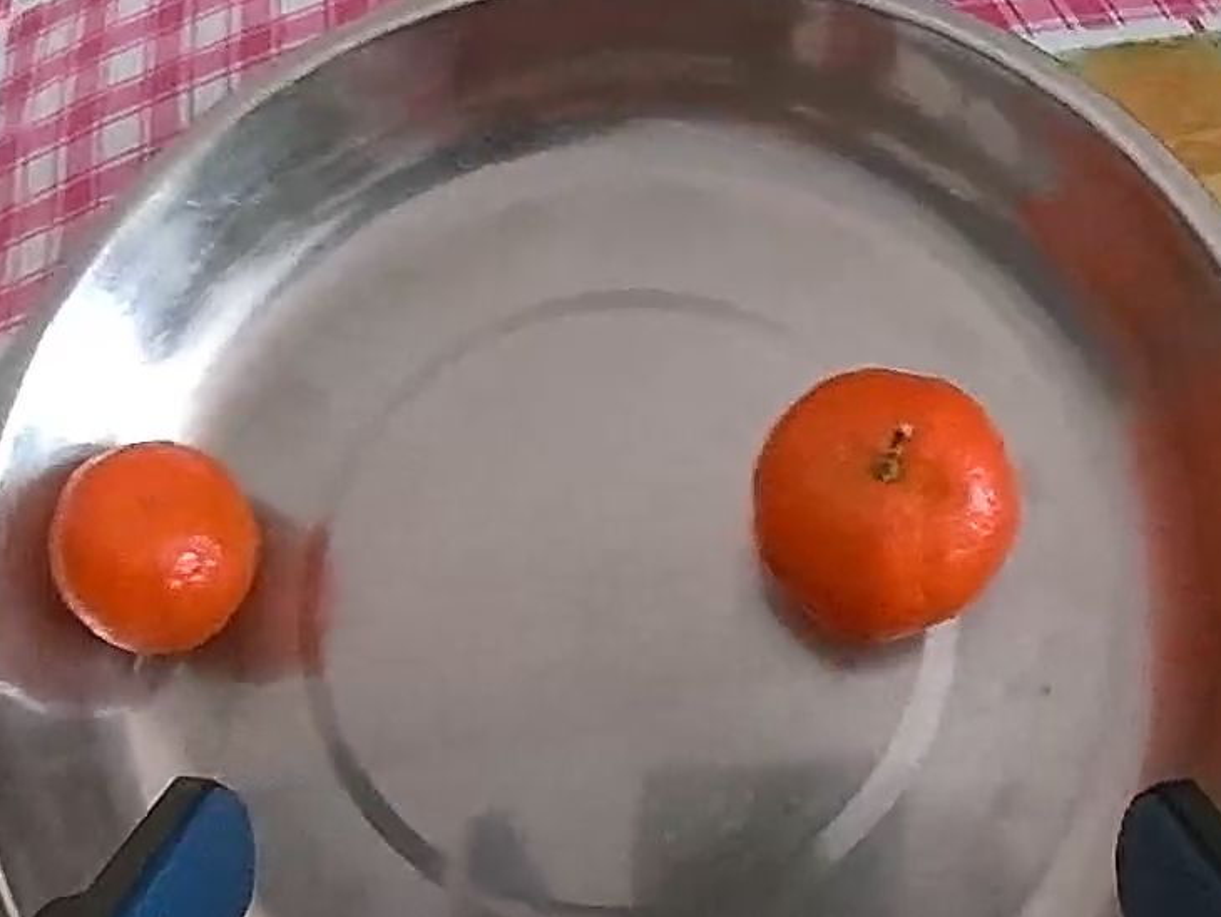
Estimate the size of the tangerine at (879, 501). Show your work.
Actual span ≈ 3.9 cm
Edge pixels: (757, 554), (1003, 449)
Span in the image = √((1003 - 757)² + (554 - 449)²) = 267 px
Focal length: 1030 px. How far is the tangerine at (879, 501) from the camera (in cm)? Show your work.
Depth = focal length × actual span / span in the image = 1030 × 3.9 / 267 = 15.0 cm
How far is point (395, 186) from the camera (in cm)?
19.7
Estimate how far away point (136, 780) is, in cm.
16.3
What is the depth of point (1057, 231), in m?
0.173
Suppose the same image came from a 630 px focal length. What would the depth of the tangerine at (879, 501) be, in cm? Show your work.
Depth = focal length × actual span / span in the image = 630 × 3.9 / 267 = 9.2 cm
